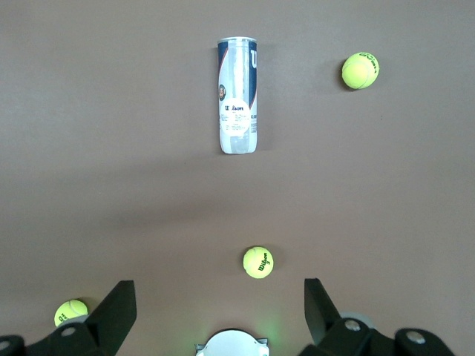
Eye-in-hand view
Along its longest axis, the can measures 0.21 m.
From where the picture was taken, the yellow-green tennis ball located at [360, 70] is about 0.54 m away.
The physical width of the yellow-green tennis ball located at [360, 70] comes out to 0.07 m.
The true width of the can is 0.07 m.
